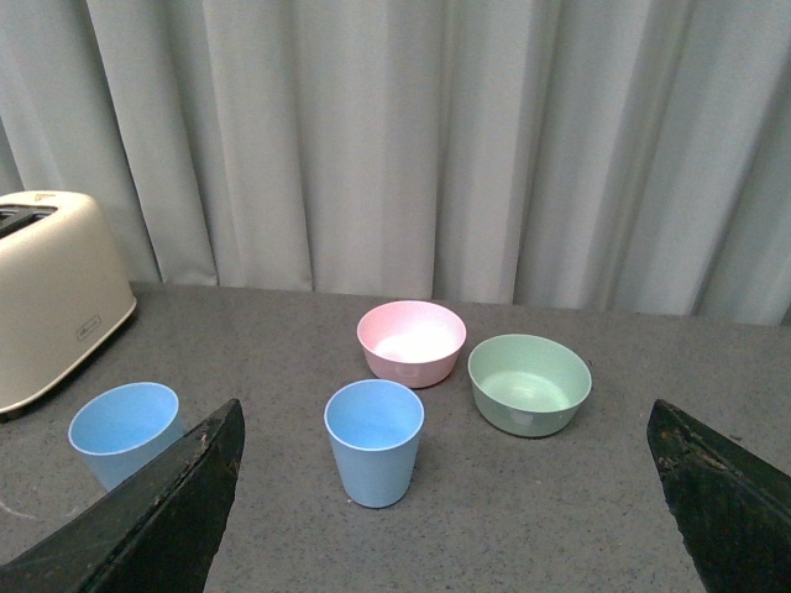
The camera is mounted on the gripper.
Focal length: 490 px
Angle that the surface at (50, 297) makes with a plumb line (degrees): 3
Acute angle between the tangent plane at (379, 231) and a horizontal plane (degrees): 87
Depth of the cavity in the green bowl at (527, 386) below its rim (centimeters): 4
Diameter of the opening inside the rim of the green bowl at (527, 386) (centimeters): 12
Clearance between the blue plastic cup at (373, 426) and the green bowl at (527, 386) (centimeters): 8
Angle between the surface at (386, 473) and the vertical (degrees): 8
